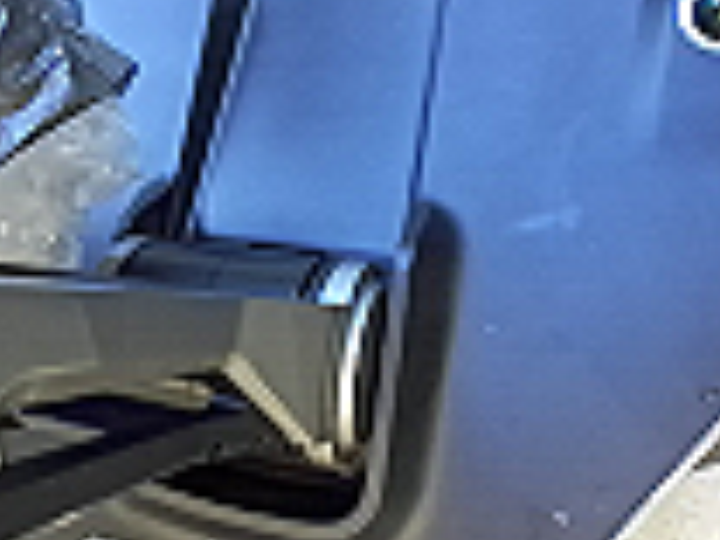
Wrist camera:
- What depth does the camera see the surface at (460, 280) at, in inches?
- ~15.4 in
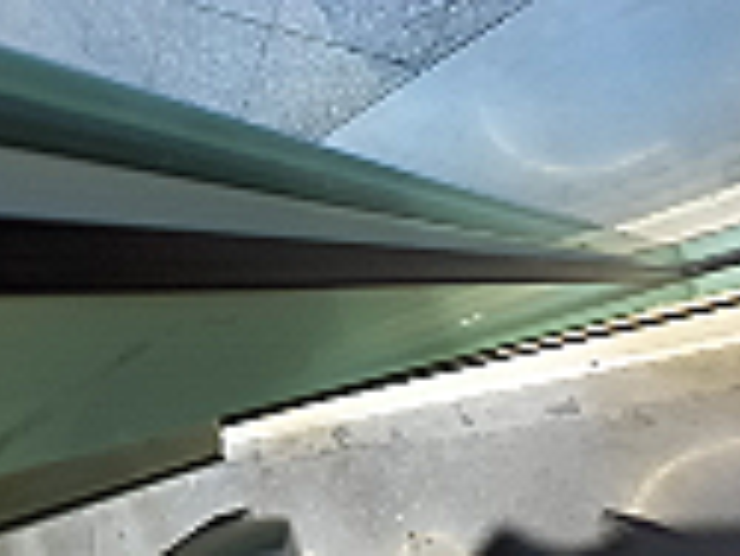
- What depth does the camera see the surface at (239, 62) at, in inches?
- ~46.4 in
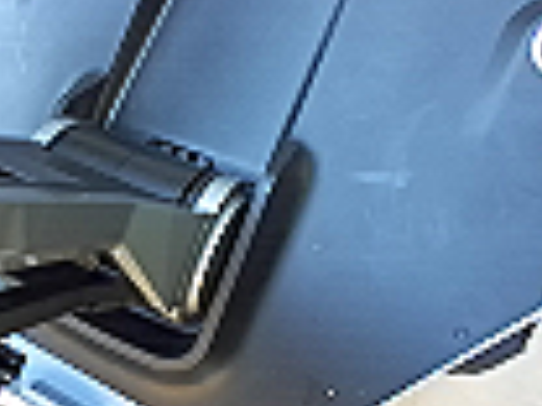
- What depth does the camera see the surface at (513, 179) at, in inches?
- ~15.1 in
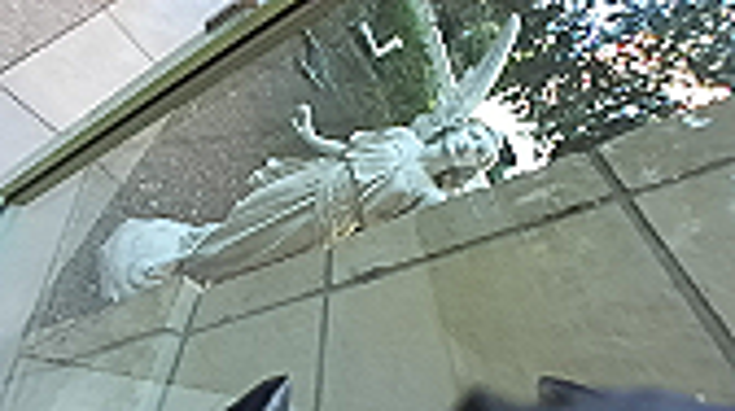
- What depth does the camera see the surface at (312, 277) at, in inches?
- ~26.6 in
